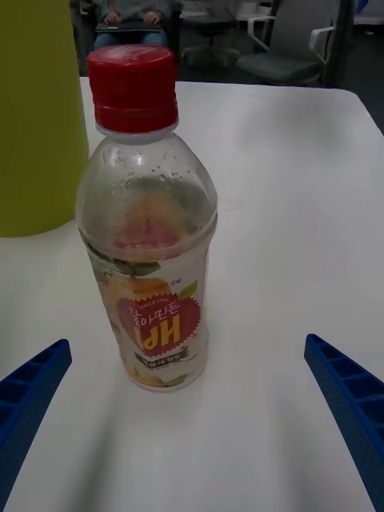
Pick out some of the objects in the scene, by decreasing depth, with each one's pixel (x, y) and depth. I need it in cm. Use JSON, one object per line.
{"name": "gray office chair", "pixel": [219, 19], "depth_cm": 351.7}
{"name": "gray office chair", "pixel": [298, 52], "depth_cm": 226.4}
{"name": "green cylindrical container", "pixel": [44, 148], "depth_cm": 29.8}
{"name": "plastic bottle", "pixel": [146, 209], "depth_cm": 12.7}

